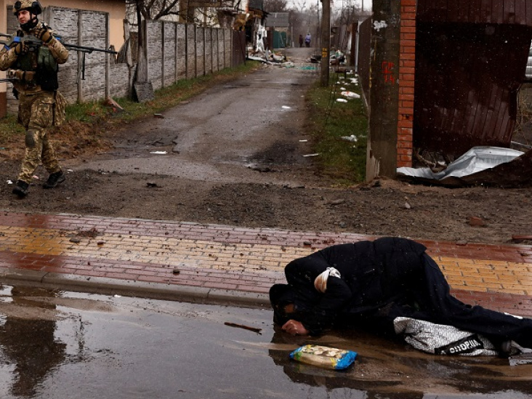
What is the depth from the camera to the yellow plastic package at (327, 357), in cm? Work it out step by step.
Edges: (291, 352), (353, 363)
Actual size across the view ≈ 36.9 cm
Apparent size = √((353 - 291)² + (363 - 352)²) = 63 px
Focal length ≈ 850 px
Depth = focal length × actual size / apparent size = 850 × 36.9 / 63 = 497.9 cm
